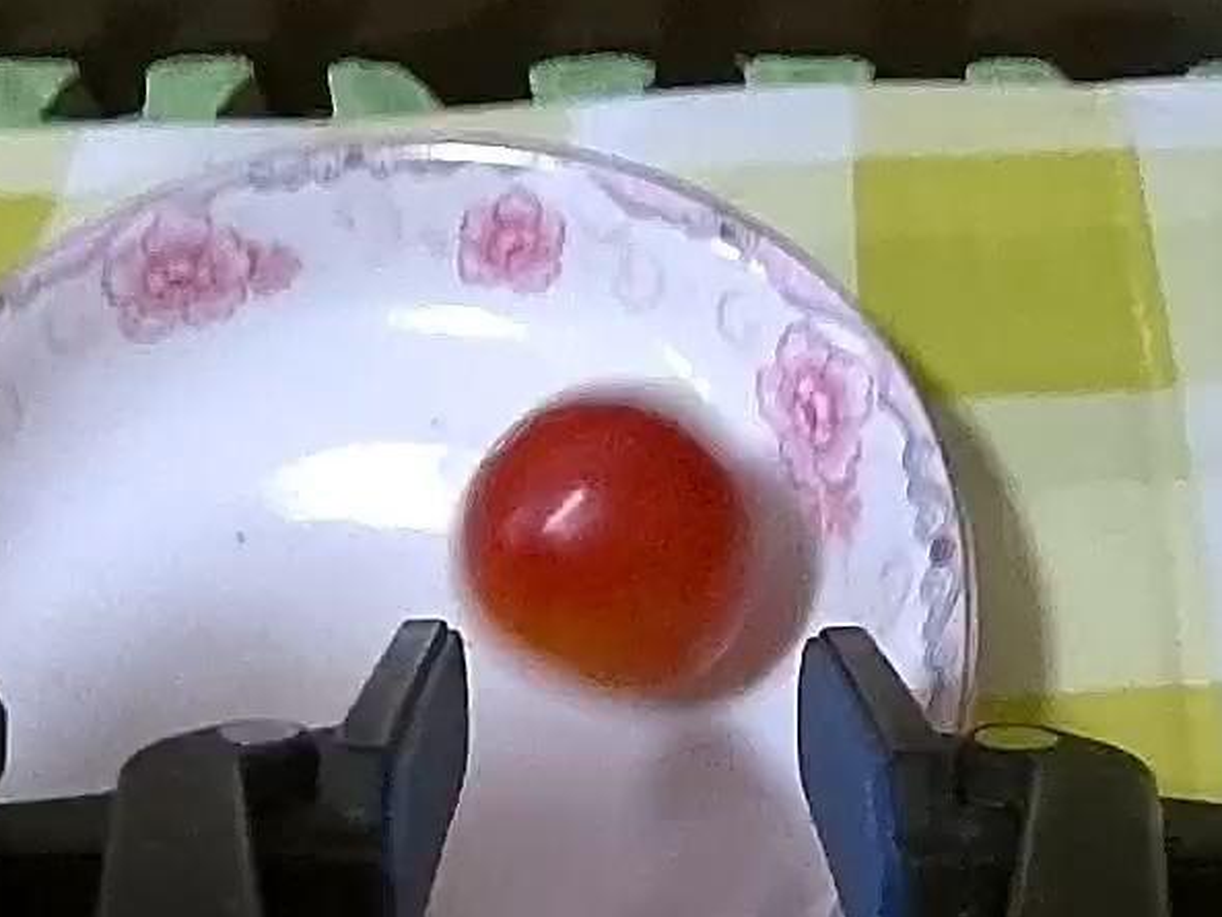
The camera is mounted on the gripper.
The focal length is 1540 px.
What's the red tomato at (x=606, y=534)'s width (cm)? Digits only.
4.1
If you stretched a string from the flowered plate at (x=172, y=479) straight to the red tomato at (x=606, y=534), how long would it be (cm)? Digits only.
9.3
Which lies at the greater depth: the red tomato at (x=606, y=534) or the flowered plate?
flowered plate
